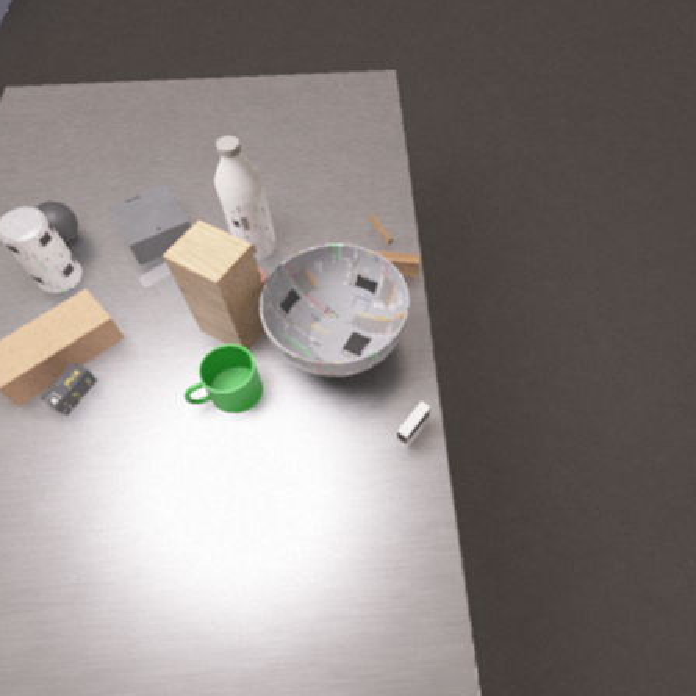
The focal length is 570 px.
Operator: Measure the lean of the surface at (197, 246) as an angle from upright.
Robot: around 90°
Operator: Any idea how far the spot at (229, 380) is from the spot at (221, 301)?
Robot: around 13.0 centimeters
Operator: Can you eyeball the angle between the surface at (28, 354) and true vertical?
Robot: around 90°
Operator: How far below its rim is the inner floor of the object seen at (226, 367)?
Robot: around 5.7 centimeters
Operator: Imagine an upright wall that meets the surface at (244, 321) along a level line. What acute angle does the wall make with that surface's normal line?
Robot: around 90°
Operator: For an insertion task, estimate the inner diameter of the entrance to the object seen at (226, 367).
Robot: around 6.9 centimeters
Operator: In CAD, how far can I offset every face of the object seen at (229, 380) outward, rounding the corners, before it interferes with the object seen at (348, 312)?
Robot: around 3.1 centimeters
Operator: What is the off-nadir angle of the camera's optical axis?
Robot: around 33°
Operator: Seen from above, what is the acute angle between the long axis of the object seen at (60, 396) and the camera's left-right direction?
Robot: around 62°
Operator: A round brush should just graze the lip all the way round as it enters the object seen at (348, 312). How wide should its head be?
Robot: around 19.6 centimeters
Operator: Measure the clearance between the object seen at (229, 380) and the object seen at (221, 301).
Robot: around 2.2 centimeters
